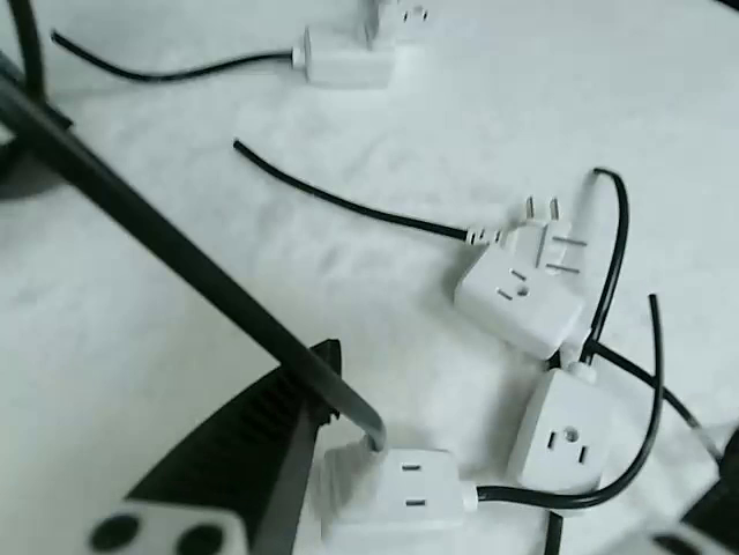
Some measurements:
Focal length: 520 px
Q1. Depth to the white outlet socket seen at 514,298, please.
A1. about 22.2 cm

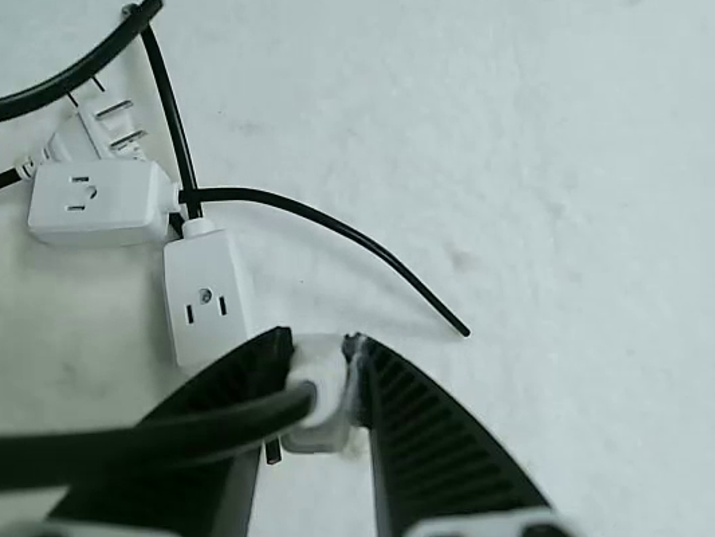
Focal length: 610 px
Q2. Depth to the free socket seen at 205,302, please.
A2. about 21.2 cm

